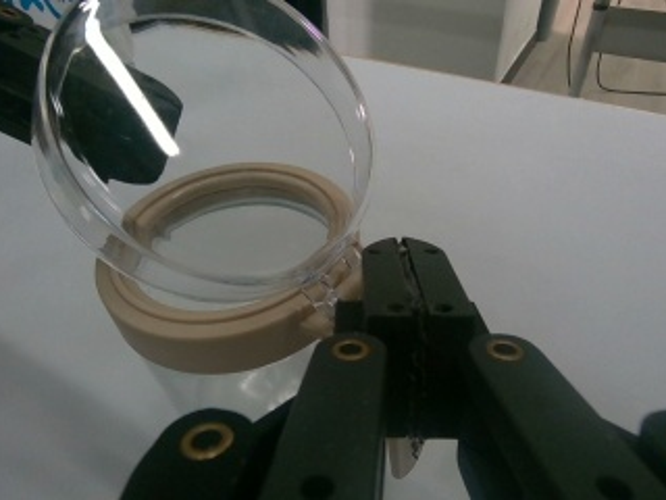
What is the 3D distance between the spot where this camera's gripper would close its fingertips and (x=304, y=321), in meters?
0.025

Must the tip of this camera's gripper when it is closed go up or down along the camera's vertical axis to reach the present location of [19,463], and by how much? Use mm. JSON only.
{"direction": "down", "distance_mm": 81}

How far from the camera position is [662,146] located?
1.071 ft

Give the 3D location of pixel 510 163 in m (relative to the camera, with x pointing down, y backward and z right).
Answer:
(-0.063, -0.323, 0.131)

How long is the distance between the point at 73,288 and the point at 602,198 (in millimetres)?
329

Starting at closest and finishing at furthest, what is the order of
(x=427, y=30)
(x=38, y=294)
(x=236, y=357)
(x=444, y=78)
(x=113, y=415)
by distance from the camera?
(x=236, y=357) → (x=113, y=415) → (x=38, y=294) → (x=444, y=78) → (x=427, y=30)

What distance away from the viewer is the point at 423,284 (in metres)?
0.091

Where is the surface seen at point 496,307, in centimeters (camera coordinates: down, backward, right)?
(3.0, -22.9, 8.5)

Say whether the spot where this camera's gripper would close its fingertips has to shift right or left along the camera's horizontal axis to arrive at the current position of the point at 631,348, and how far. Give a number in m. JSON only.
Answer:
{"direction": "right", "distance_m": 0.125}

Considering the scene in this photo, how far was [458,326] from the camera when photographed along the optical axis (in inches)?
3.12

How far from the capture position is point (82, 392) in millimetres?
213

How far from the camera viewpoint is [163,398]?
20.8cm

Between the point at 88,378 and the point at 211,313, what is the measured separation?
13.7 cm

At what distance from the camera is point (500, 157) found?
1.083 feet

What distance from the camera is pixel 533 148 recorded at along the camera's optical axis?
335 millimetres

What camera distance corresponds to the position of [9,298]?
0.260 meters

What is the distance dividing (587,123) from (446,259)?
32.6 cm

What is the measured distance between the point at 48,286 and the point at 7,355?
0.149ft

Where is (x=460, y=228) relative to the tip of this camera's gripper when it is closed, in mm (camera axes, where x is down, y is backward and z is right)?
(-20, -164, 63)

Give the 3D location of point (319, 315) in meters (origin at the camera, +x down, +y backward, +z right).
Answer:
(0.015, -0.101, -0.003)

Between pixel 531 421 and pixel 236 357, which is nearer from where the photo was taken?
pixel 531 421

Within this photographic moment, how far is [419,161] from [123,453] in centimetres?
25.5

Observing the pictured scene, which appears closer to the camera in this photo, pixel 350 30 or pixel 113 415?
pixel 113 415

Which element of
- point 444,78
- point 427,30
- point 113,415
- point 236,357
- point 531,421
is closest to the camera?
point 531,421

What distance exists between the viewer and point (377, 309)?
82mm

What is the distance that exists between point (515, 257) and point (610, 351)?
7.1 cm

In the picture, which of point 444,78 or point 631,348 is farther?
point 444,78
